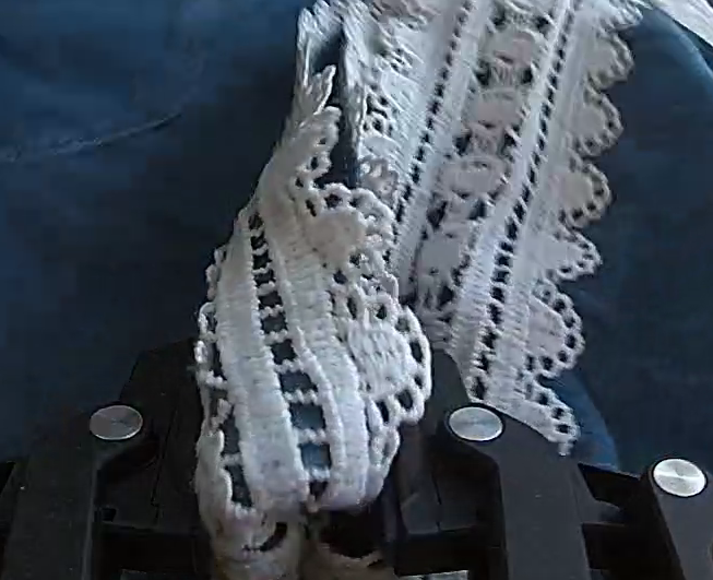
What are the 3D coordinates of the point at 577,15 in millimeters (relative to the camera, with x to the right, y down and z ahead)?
(55, -63, 146)

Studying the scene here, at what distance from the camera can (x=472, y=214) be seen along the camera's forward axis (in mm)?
131

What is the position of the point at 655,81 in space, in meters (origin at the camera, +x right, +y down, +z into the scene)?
(0.072, -0.045, 0.143)

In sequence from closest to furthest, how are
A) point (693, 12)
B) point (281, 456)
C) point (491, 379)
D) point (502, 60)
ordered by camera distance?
point (281, 456)
point (491, 379)
point (502, 60)
point (693, 12)

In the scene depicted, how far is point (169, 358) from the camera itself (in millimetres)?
98

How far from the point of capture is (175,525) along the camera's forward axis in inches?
2.85

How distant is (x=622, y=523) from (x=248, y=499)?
0.147 feet

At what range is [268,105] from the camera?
17.1 cm

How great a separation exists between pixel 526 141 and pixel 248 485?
9.5 cm

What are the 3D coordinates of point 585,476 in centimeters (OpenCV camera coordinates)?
(3.1, 2.6, 8.5)

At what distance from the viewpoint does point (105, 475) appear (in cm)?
7.5

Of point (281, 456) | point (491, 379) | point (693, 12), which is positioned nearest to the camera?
point (281, 456)

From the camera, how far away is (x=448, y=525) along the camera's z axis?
7.5 cm

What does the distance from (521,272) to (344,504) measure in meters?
0.069

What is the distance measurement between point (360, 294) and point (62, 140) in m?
0.107

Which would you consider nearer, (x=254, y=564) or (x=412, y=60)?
(x=254, y=564)

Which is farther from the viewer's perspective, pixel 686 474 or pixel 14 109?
pixel 14 109

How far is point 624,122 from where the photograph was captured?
0.143 metres

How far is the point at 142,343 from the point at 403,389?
68 millimetres

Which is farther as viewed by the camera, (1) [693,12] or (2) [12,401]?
(1) [693,12]

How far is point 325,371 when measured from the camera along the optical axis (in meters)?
0.084

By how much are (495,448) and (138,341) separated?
3.23 inches

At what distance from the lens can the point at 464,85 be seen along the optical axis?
5.41 inches
